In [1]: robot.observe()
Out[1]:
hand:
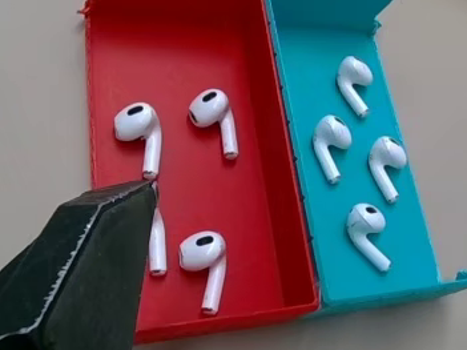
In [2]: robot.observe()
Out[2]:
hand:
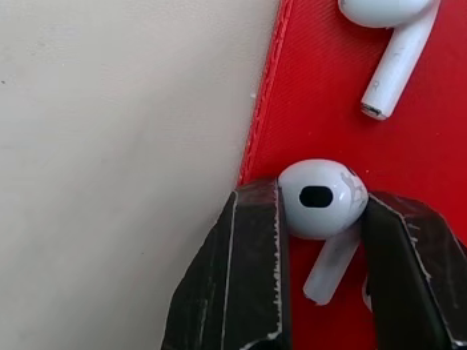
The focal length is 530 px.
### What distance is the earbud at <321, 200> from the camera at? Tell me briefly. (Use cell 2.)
Its depth is about 8.7 centimeters.

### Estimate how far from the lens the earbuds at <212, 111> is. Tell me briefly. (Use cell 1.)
The depth is 22.2 centimeters.

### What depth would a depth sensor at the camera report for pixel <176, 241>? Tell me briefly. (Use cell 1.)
20.5 centimeters from the camera.

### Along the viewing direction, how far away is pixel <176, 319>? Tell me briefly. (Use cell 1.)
That's 19.4 centimeters.

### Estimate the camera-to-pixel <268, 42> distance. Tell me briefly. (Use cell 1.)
Pixel <268, 42> sits about 22.3 centimeters away.

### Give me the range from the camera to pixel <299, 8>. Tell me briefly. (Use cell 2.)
9.6 centimeters.

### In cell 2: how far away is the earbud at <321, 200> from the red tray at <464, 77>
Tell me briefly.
Approximately 3.9 centimeters.

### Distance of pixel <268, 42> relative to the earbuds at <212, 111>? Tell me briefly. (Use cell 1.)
About 3.8 centimeters.

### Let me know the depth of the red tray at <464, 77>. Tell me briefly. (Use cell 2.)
Estimated at 9.8 centimeters.

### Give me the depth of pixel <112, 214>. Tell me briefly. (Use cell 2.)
Somewhere near 10.9 centimeters.

